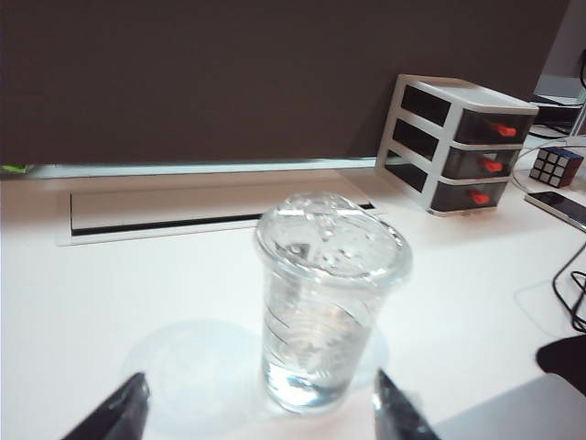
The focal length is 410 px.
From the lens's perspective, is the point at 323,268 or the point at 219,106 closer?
the point at 323,268

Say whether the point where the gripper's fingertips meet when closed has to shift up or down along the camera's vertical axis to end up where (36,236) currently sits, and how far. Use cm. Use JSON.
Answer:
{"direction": "up", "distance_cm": 2.3}

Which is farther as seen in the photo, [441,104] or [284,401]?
[441,104]

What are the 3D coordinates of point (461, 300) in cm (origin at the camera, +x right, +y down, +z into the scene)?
(16.2, 8.0, 42.1)

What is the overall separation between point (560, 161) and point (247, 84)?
0.58 m

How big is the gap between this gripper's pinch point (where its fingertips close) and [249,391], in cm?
21.2

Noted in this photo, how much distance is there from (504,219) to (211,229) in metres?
0.42

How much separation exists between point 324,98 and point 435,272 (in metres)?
0.29

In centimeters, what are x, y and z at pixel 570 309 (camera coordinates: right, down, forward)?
(27.8, 9.1, 42.9)

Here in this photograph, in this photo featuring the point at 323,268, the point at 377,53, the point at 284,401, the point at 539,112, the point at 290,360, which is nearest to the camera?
the point at 323,268

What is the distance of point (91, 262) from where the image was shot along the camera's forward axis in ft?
1.25

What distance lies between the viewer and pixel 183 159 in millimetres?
556

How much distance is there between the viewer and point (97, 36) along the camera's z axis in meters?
0.44

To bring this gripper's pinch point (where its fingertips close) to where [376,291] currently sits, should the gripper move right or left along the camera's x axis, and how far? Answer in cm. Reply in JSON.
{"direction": "right", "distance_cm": 5.0}

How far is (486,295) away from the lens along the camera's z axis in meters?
0.43

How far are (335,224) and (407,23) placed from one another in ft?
1.50

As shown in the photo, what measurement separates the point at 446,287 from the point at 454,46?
1.331 feet

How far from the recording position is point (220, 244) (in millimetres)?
441

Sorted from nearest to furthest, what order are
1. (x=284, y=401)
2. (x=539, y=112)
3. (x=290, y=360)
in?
1. (x=290, y=360)
2. (x=284, y=401)
3. (x=539, y=112)

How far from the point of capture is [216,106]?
1.761 ft

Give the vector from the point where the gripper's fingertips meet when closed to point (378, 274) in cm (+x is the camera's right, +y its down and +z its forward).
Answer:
(5.1, -0.9, 12.9)

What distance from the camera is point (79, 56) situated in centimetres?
44.5

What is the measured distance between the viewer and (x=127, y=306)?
342 millimetres

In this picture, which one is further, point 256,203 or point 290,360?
point 256,203

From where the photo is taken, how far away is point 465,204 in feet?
1.95

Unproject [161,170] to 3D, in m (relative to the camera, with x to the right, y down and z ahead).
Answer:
(-0.191, -0.069, 0.572)

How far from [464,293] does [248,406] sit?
0.851 ft
